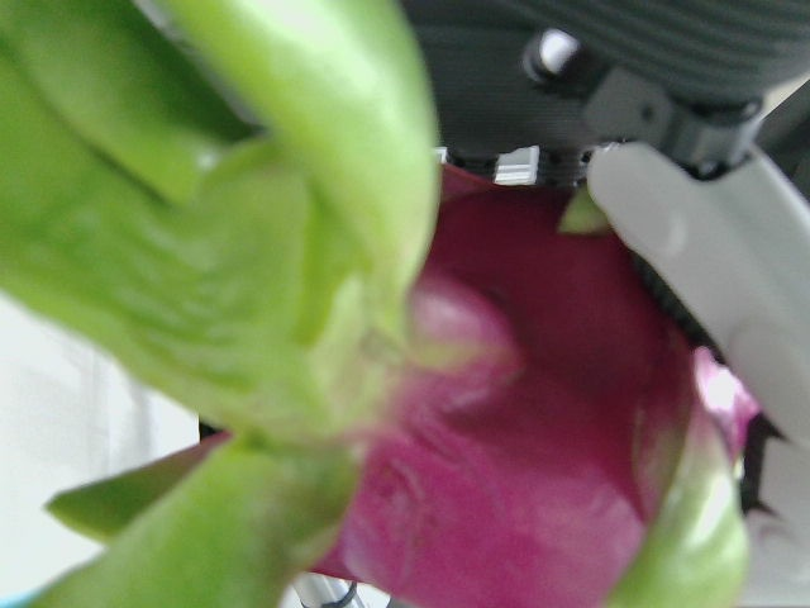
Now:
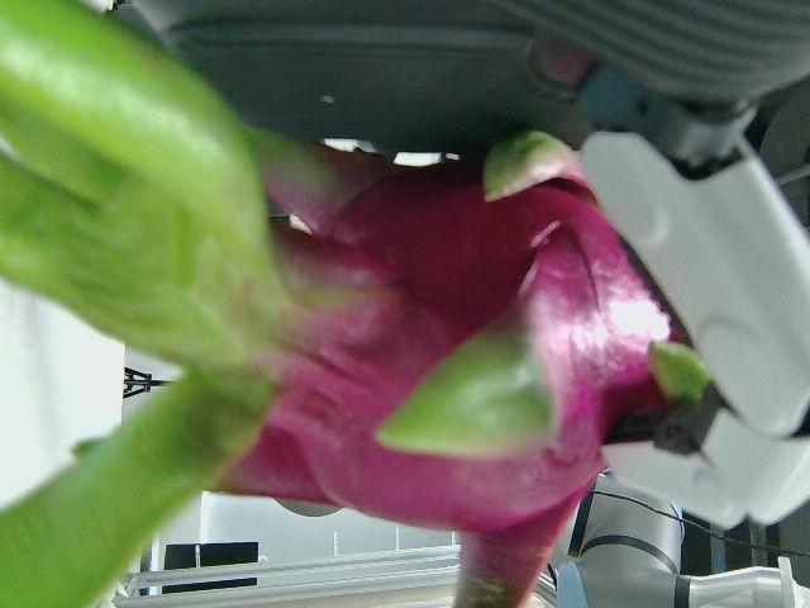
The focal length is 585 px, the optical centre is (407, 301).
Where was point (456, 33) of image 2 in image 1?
moved
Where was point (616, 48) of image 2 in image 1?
on the gripper
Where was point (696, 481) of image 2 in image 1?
on the gripper
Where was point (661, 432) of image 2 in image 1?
on the gripper
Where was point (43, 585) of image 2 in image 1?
out of view
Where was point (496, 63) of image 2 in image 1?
on the gripper
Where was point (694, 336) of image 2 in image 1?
on the gripper
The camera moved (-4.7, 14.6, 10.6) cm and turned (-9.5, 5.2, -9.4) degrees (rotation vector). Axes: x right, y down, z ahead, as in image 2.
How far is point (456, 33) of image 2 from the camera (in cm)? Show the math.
In image 1: it moved, so can't triangulate
Depth by eye ≈ 9.7 cm
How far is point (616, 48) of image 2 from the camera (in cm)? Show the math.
In image 1: it moves with the camera, so can't triangulate
Depth by eye ≈ 7.2 cm
